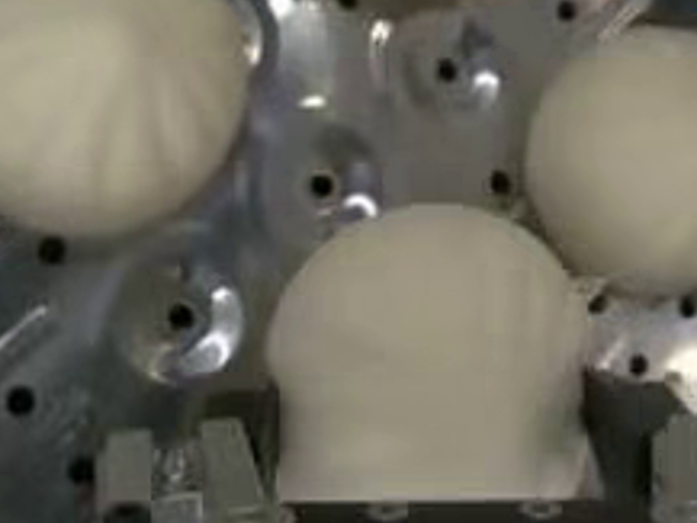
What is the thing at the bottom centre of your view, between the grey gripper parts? It is a pale, rounded, smooth item that looks like a bun.
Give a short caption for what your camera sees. Pale, rounded items on perforated metal
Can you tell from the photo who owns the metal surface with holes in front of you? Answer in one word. No
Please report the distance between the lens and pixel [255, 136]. Around 28 cm.
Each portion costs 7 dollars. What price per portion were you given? 7 dollars
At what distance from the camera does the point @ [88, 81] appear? 23 cm or so.
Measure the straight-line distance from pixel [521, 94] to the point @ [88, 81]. My estimate is 13 cm.
